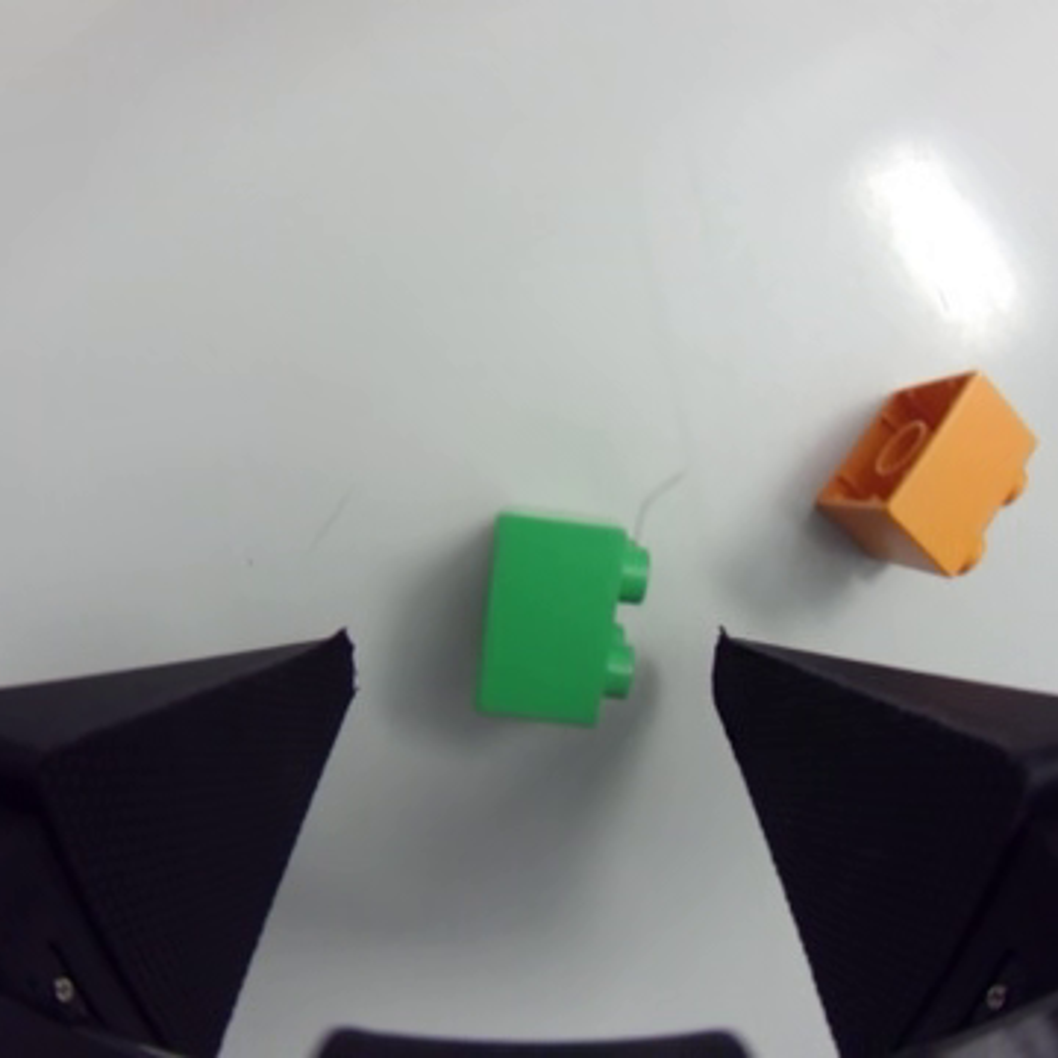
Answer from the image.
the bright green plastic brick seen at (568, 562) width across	2.0 cm
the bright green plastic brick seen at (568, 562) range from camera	9.8 cm
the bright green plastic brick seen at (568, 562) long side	3.1 cm
